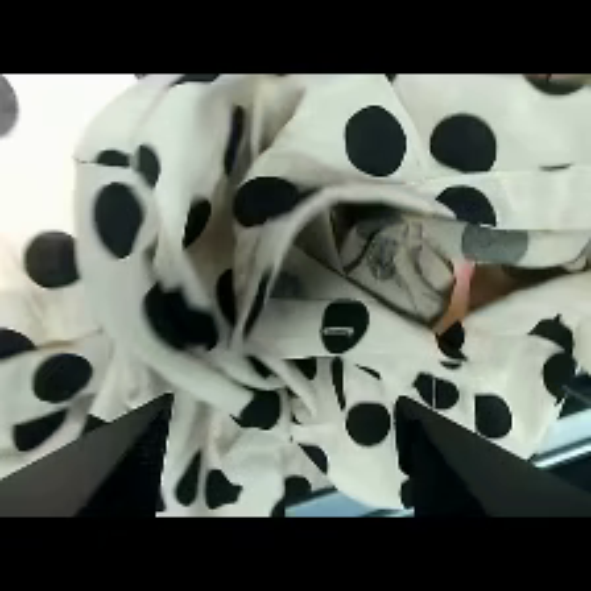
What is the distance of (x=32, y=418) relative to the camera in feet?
1.01

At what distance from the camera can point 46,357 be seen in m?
0.30

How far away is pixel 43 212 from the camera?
282mm

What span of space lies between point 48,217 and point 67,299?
3.9 centimetres

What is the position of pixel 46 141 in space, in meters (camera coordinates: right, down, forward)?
(-0.099, -0.072, 0.274)

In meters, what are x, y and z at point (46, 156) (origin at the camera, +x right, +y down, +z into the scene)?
(-0.100, -0.066, 0.276)

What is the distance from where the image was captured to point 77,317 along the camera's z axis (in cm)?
30.2

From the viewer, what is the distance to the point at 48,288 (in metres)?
0.29

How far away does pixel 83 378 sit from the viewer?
0.31 m

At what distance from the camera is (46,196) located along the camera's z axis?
0.920 feet

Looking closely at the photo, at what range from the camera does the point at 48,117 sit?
0.27m

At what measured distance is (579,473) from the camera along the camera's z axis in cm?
50.3

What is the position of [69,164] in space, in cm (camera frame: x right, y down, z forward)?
(-9.1, -6.3, 27.9)

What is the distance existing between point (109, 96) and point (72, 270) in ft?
0.26

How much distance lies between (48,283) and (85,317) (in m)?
0.02

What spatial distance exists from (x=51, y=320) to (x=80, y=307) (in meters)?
0.01
